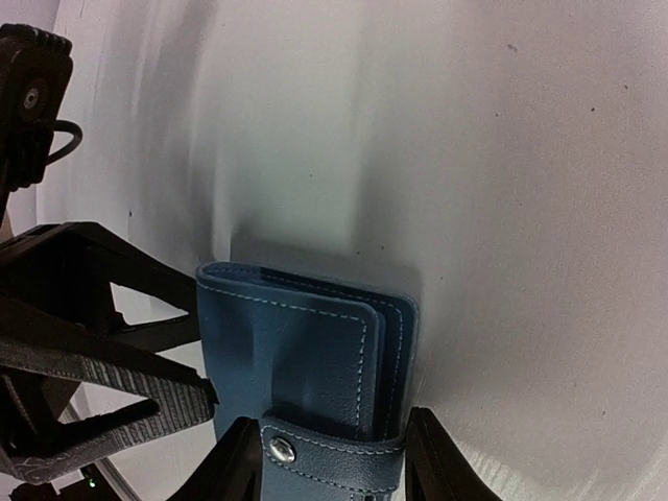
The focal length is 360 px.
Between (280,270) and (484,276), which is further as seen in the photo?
(280,270)

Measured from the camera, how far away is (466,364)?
92mm

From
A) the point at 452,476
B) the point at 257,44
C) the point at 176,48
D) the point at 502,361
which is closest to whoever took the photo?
the point at 452,476

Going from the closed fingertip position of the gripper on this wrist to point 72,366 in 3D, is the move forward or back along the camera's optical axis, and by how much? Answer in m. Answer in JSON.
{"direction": "back", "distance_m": 0.021}

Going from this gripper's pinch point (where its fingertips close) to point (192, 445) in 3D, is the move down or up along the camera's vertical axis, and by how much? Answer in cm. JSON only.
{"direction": "down", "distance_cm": 6.7}

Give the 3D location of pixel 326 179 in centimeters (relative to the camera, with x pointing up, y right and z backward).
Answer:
(2.3, 0.0, -11.0)

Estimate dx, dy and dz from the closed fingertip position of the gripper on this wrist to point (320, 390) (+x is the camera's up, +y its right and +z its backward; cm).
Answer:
(1.4, -0.1, 0.1)

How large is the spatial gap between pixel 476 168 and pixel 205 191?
0.356ft

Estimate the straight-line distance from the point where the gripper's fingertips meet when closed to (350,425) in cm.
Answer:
0.9

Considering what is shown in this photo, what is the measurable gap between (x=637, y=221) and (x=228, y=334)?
11.8 cm

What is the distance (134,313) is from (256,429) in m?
0.152

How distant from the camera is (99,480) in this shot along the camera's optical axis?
1.144 ft

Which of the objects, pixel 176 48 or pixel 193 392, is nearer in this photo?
pixel 193 392

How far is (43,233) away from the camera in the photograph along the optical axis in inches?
4.71

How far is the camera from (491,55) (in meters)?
0.077

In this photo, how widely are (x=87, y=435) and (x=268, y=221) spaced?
9.5 centimetres

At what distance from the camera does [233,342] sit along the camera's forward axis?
0.348 feet

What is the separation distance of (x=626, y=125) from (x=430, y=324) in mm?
75

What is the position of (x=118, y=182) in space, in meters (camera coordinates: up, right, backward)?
(0.043, -0.130, -0.196)

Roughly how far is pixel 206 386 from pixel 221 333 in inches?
0.87

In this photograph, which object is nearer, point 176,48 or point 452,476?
point 452,476

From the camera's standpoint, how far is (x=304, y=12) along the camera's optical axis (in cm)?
10.6

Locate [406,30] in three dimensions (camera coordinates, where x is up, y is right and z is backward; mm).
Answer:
(63, 23, -88)

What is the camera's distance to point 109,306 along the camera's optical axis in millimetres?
138

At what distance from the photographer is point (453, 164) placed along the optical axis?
0.088 m

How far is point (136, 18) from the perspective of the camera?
0.572 feet

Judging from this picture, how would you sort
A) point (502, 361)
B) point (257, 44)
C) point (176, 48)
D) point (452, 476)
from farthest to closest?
1. point (176, 48)
2. point (257, 44)
3. point (502, 361)
4. point (452, 476)
